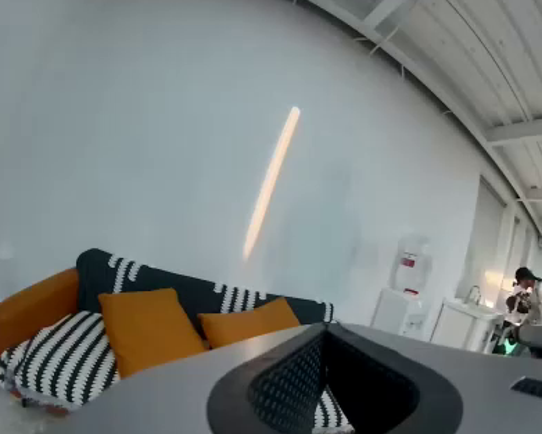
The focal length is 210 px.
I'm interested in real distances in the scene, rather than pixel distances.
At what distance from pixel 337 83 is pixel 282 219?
3.409 feet

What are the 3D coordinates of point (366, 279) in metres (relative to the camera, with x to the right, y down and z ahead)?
(0.704, 0.476, 1.419)

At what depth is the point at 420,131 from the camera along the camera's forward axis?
1.483 meters

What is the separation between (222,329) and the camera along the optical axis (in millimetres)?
892

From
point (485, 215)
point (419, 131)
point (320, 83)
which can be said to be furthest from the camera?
point (485, 215)

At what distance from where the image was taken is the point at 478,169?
1747 millimetres

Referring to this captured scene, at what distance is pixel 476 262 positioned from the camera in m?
2.032

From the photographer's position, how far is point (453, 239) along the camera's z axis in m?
1.660

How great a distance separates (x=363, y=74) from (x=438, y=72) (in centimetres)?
81.8

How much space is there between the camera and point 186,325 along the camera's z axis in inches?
35.08

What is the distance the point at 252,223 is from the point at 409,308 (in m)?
1.194

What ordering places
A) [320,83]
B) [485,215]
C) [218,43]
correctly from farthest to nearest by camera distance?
[485,215] > [320,83] > [218,43]

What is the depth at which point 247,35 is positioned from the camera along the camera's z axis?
1153 mm

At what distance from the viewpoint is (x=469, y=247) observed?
1936 millimetres

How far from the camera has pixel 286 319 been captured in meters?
1.054

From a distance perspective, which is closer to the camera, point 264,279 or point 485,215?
point 264,279

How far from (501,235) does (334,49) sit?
3907mm

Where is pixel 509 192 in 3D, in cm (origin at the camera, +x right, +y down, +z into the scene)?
(371.8, -45.8, 199.3)

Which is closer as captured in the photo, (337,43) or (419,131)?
(337,43)

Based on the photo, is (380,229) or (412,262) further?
(380,229)

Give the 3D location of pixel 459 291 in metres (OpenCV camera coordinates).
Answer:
(2.389, 0.990, 1.921)

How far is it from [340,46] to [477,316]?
2716mm

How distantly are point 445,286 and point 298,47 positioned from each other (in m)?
2.601
